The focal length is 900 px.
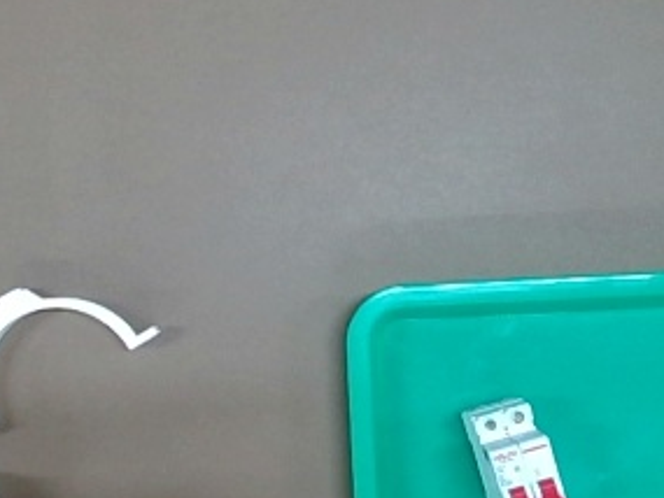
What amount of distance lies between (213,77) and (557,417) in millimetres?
318

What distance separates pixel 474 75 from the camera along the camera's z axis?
60.8 cm

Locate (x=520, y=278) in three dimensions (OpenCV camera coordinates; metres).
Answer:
(0.121, 0.020, 0.608)

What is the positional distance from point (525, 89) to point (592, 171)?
0.226ft

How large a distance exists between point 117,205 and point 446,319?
0.754 feet

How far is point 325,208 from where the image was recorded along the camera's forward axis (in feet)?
1.972

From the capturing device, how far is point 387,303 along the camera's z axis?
58.1 centimetres

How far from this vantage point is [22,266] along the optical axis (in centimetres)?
58.8

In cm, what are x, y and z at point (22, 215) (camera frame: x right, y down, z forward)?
(-20.8, -2.3, 58.9)

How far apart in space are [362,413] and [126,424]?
0.516ft

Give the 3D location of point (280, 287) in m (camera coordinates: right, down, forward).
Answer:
(-0.035, 0.026, 0.598)

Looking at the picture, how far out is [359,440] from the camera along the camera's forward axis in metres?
0.574

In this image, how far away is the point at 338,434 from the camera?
59.9 cm

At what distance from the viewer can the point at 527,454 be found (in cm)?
53.7

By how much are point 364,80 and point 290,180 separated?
8.1cm

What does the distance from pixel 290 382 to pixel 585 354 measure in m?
0.193

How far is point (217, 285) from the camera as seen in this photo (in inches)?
23.47

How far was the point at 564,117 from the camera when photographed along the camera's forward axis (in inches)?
24.05
